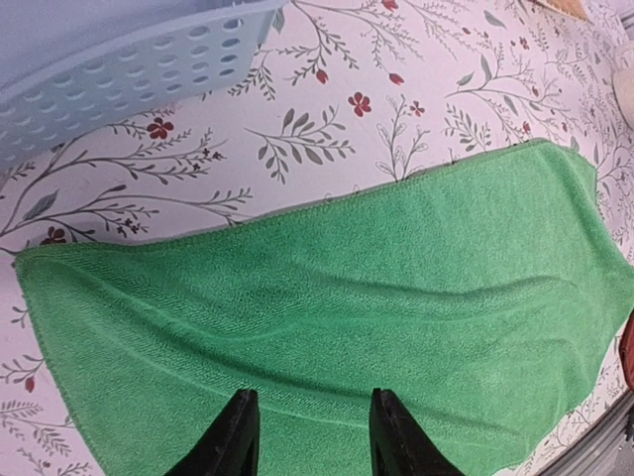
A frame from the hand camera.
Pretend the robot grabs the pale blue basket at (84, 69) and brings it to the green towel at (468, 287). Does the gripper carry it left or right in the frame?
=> right
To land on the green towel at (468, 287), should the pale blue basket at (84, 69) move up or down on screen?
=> down
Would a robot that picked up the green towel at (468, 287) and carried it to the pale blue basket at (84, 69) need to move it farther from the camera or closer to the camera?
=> closer
